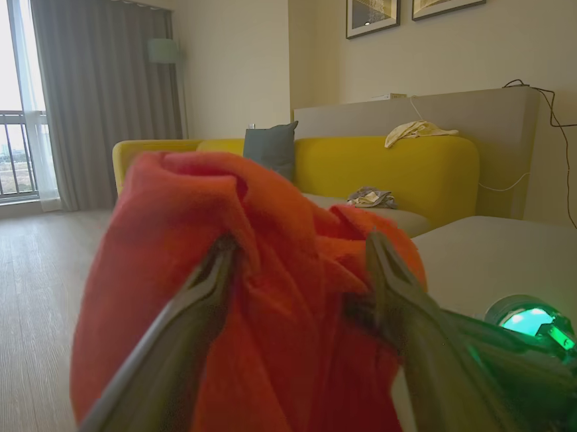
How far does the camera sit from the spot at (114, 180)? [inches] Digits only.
125.6
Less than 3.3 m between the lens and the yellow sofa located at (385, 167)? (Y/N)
Y
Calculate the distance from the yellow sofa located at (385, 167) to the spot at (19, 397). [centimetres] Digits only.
149.6
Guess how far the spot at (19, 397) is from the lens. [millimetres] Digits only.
884
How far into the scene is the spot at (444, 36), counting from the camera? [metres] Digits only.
1.632
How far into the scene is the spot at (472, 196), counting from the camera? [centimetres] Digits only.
143.5
